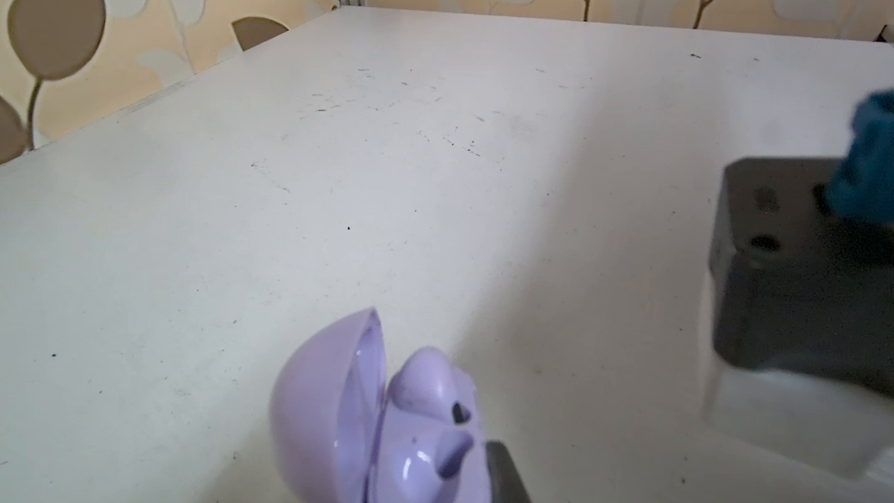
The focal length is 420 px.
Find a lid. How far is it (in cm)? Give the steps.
Location: (328, 391)
Edge pixels: (270, 401), (378, 421)
Span in pixels = sqrt((378 - 270)**2 + (421 - 401)**2) = 110 px
Physical span ~ 2.0 cm
Depth = focal length * physical span / span in pixels = 420 * 2.0 / 110 = 7.6 cm
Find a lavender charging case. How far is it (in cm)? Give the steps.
Location: (379, 454)
Edge pixels: (285, 479), (484, 445)
Span in pixels = sqrt((484 - 285)**2 + (479 - 445)**2) = 202 px
Physical span ~ 3.6 cm
Depth = focal length * physical span / span in pixels = 420 * 3.6 / 202 = 7.5 cm
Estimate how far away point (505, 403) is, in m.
0.181
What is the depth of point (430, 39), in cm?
54.6
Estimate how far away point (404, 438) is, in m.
0.081
